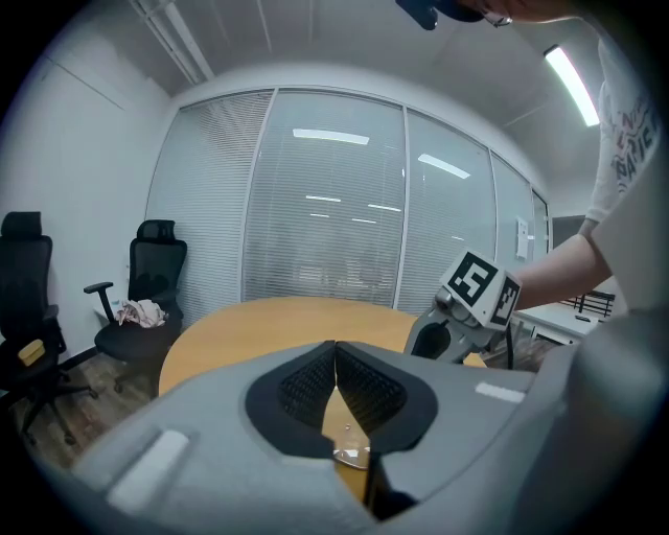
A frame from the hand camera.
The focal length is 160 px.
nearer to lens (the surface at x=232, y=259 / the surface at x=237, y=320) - The surface at x=237, y=320
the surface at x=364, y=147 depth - 102 centimetres
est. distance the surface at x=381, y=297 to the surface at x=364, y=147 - 113 centimetres
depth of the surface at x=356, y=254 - 108 centimetres
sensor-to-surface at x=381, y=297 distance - 111 centimetres
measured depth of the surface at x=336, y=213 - 105 centimetres
